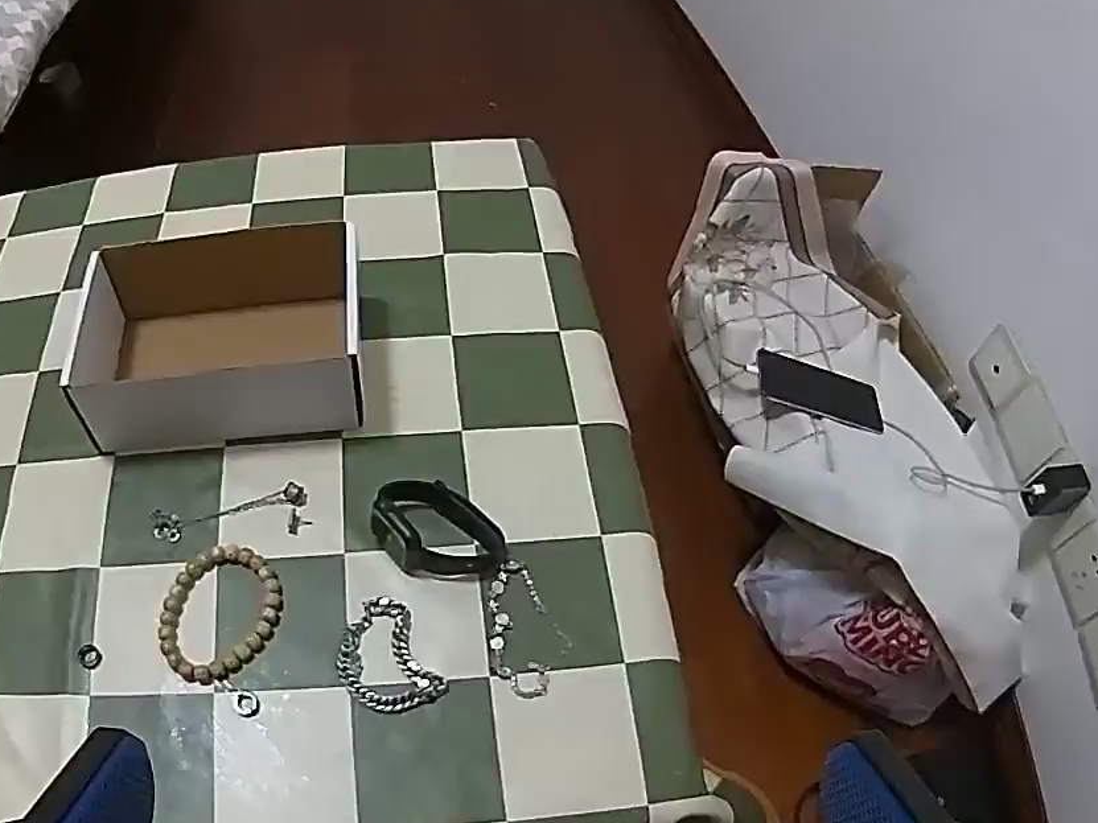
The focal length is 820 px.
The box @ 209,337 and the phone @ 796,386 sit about 62.2 cm from each other.
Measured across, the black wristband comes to 7.4 cm.
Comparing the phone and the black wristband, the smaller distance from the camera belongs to the black wristband.
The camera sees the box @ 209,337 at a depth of 54.2 cm.
